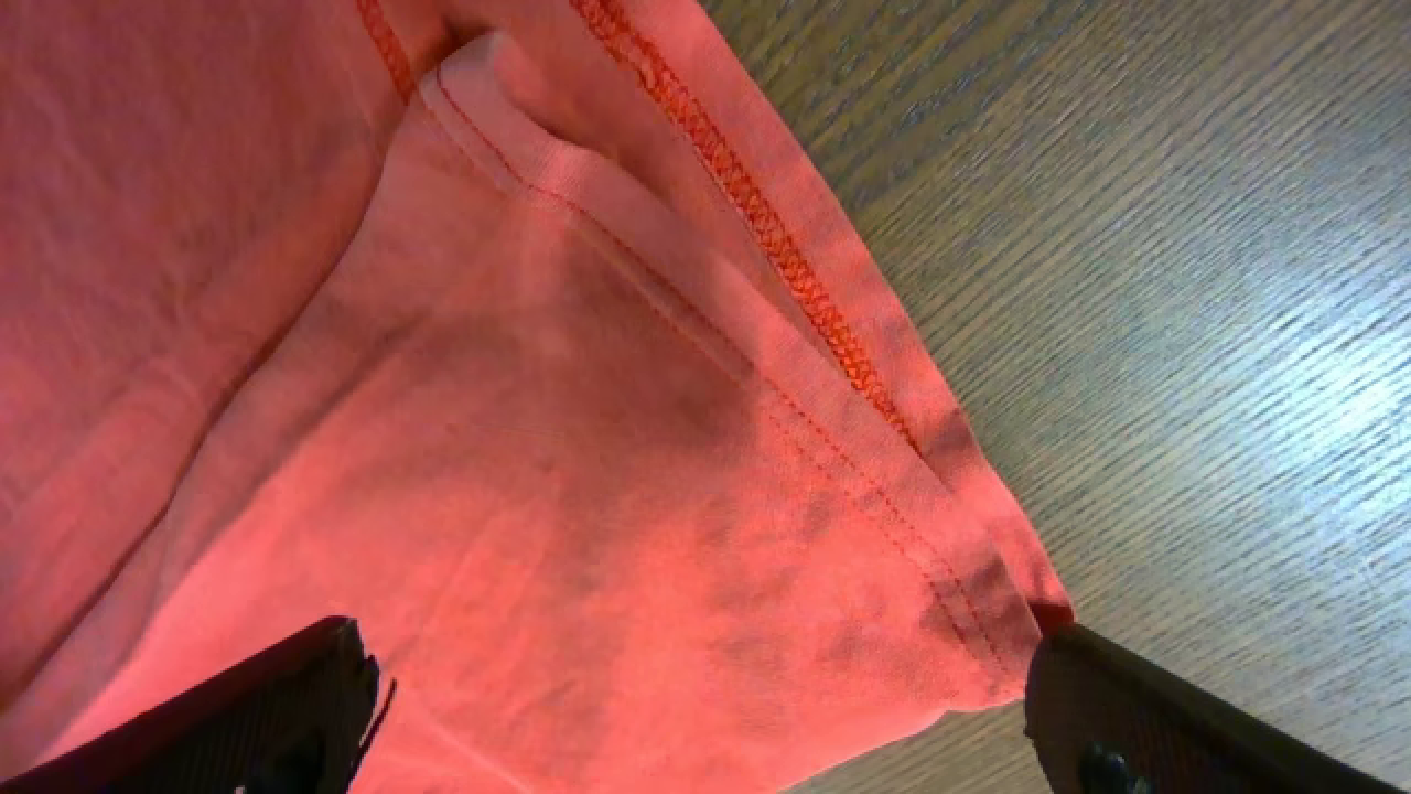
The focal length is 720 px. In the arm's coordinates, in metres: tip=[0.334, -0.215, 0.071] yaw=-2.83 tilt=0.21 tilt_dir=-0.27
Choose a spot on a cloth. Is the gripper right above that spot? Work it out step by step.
Cloth: at (472, 378)
Spot straight below the gripper: (757, 454)
Offset right in the image ≈ -0.068 m
Offset up in the image ≈ 0.014 m
Image right, in the arm's axes = (cos(yaw), sin(yaw)) = (cos(-2.83), sin(-2.83)) = (-0.952, -0.307)
Image up, in the arm's axes = (-sin(yaw), cos(yaw)) = (0.307, -0.952)
Move = offset right × image right + offset up × image up = -0.068 × (-0.952, -0.307) + 0.014 × (0.307, -0.952) = (0.069, 0.008) m
New position = tip + move = (0.334, -0.215) + (0.069, 0.008) = (0.403, -0.207) m
Length of the move = √(0.069² + 0.008²) = 0.069 m
Lined up (within 0.02 m)? 0.069 ≥ 0.02, so no
